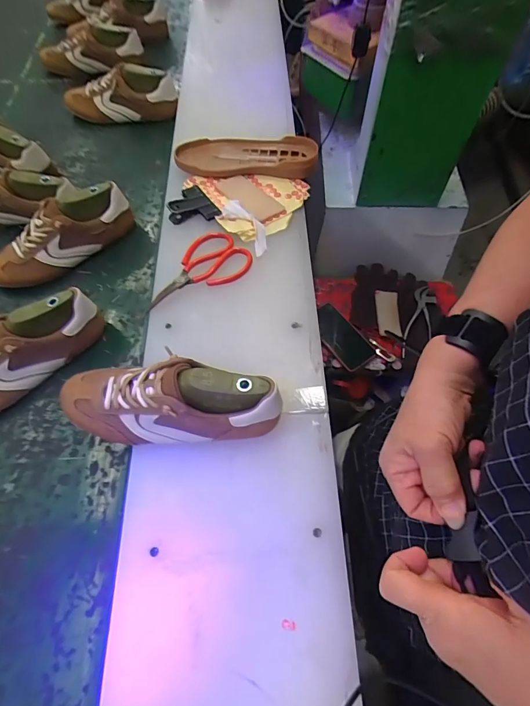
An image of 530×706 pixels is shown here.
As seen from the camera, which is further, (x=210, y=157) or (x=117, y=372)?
(x=210, y=157)

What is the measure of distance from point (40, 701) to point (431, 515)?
0.436 m

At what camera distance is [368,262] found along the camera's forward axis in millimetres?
933

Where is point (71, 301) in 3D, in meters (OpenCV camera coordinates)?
(-0.282, -0.075, 0.552)

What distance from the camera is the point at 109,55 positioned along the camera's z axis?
95.7cm

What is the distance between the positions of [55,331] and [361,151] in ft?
2.194

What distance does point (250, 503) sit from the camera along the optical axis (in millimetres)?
436

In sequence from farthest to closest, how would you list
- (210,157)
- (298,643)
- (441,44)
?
(210,157) → (441,44) → (298,643)

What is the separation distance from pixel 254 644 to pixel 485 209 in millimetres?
1894

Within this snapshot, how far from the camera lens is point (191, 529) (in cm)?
42.3

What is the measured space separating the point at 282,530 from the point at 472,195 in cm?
176.5

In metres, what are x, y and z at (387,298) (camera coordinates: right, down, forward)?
(0.282, -0.124, 0.873)

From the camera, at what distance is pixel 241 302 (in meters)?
0.574

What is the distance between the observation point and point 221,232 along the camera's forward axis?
0.640 meters

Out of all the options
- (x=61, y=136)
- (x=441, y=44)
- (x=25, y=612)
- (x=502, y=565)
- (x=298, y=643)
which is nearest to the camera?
(x=502, y=565)

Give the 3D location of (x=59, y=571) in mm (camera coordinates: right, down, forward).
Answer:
(-241, 257, 446)

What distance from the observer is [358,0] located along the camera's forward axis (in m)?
0.749

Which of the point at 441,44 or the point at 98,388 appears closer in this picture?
the point at 98,388

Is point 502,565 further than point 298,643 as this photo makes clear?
No

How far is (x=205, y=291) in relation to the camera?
1.889ft

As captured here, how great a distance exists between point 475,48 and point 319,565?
71.2cm

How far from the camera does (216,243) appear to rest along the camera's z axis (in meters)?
0.632

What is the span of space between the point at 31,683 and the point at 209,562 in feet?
0.725
